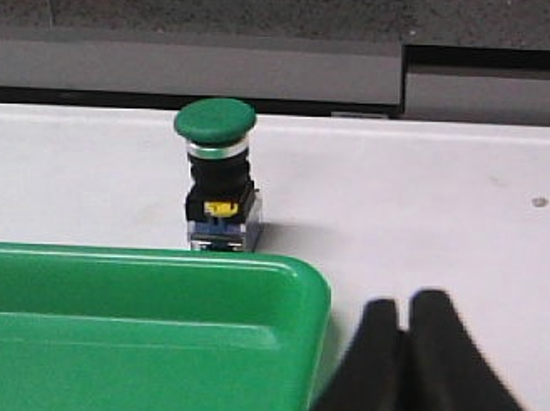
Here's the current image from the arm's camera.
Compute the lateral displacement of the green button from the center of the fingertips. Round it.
Left by 9 centimeters.
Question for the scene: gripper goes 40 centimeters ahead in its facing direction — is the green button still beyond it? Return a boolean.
False
